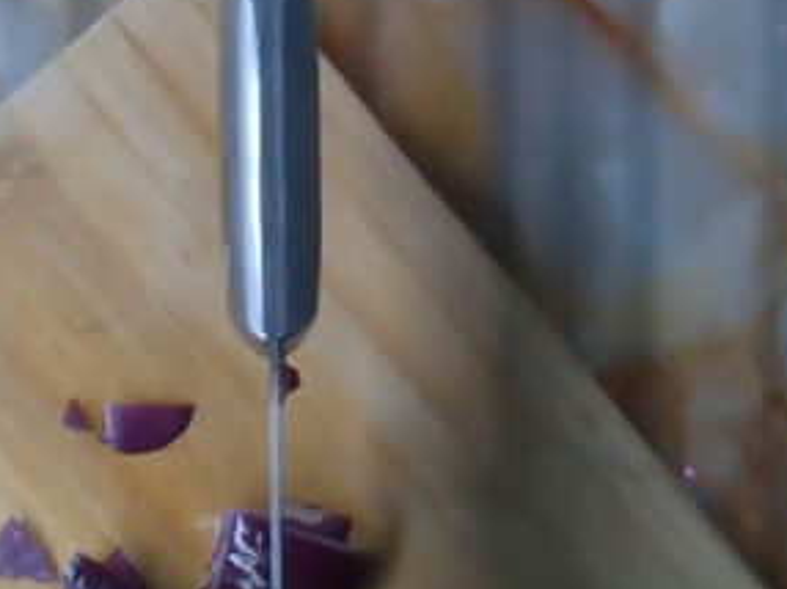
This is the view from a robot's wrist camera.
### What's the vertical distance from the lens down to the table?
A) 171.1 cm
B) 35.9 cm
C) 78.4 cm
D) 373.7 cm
B

